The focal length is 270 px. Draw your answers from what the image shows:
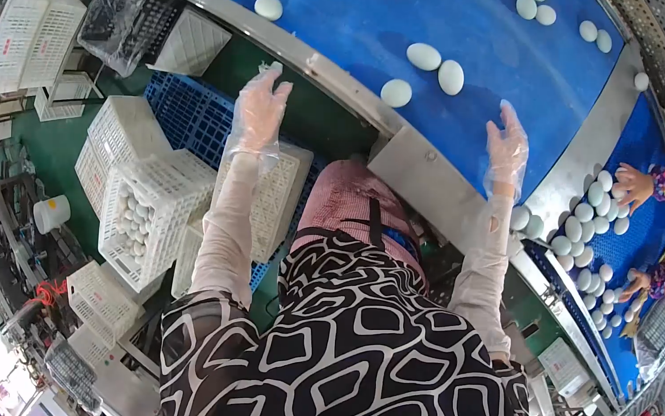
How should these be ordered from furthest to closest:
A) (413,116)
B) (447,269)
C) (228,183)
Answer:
1. (447,269)
2. (413,116)
3. (228,183)

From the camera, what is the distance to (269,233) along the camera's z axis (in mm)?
1063

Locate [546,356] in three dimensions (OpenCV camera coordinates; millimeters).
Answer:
(1903, 1293, 1586)

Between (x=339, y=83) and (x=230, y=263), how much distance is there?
0.333m

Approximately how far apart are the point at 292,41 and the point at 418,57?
0.230 m

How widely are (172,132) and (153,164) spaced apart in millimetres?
350

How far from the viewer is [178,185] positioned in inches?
38.69

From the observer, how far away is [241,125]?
0.389 metres

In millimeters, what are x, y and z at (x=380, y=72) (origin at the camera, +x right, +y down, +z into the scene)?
(82, -237, 432)

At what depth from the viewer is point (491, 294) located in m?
0.348

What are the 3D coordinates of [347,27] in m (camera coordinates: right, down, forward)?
(0.026, -0.335, 0.428)

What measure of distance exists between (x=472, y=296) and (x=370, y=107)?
339 mm

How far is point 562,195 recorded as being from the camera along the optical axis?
461 mm

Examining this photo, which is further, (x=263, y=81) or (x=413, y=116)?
(x=413, y=116)

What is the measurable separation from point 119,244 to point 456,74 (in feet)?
4.882

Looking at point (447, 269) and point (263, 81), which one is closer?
point (263, 81)

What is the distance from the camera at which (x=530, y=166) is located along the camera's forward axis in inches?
17.51

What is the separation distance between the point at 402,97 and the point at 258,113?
235 millimetres

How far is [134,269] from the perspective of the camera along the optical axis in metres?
0.987

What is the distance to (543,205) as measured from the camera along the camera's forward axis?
47.2 cm

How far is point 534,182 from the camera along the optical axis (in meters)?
0.454

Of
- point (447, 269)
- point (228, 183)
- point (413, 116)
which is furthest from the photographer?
point (447, 269)
